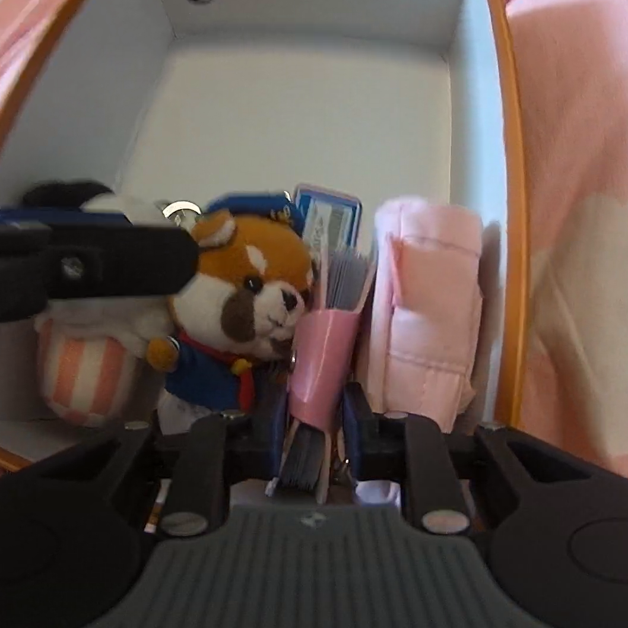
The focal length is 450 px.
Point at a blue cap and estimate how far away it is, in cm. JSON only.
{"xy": [275, 206], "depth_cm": 19.6}
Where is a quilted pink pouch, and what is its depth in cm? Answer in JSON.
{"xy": [427, 295], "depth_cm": 14.2}
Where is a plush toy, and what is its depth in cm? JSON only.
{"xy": [235, 314], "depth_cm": 17.6}
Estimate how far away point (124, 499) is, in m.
0.065
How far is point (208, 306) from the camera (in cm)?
17.5
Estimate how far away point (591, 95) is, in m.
0.177
